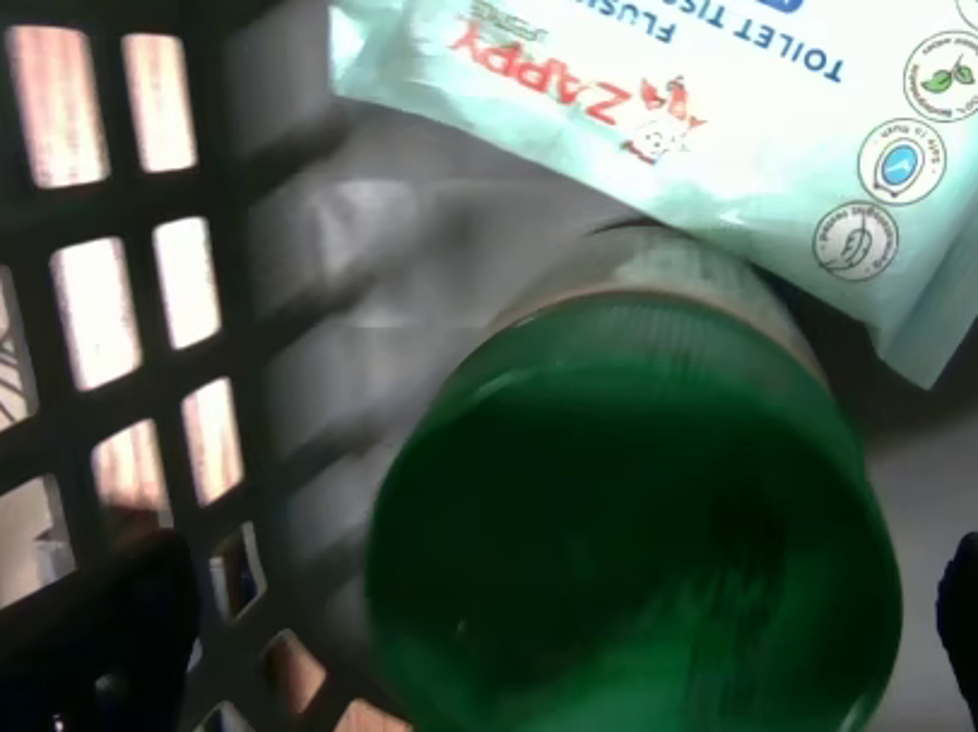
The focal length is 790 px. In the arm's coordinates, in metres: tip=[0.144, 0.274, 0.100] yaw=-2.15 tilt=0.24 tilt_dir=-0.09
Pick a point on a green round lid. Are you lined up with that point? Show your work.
Green round lid: pixel (634, 574)
Going straight down, the gripper lands at: (554, 576)
Gap right in the picture ~ 0.010 m
Gap up in the picture ~ 0.002 m
Picture right, in the arm's axes = (cos(yaw), sin(yaw)) = (cos(-2.15), sin(-2.15)) = (-0.547, -0.837)
Picture up, in the arm's axes = (-sin(yaw), cos(yaw)) = (0.837, -0.547)
Move = gap right * picture right + gap up * picture up = 0.010 * (-0.547, -0.837) + 0.002 * (0.837, -0.547) = (-0.004, -0.009) m
Target = tip + move = (0.144, 0.274) + (-0.004, -0.009) = (0.140, 0.265) m
Length of the move = sqrt((-0.004)**2 + (-0.009)**2) = 0.010 m
Lined up (within 0.02 m)? 0.010 < 0.02, so yes
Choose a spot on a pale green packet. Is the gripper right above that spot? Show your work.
Pale green packet: pixel (810, 54)
Going straight down, the gripper lands at: (554, 576)
Gap right in the picture ~ 0.036 m
Gap up in the picture ~ 0.064 m
Picture right, in the arm's axes = (cos(yaw), sin(yaw)) = (cos(-2.15), sin(-2.15)) = (-0.547, -0.837)
Picture up, in the arm's axes = (-sin(yaw), cos(yaw)) = (0.837, -0.547)
Move = gap right * picture right + gap up * picture up = 0.036 * (-0.547, -0.837) + 0.064 * (0.837, -0.547) = (0.034, -0.065) m
Target = tip + move = (0.144, 0.274) + (0.034, -0.065) = (0.178, 0.209) m
Length of the move = sqrt(0.034**2 + (-0.065)**2) = 0.073 m
Lined up (within 0.02 m)? 0.073 >= 0.02, so no
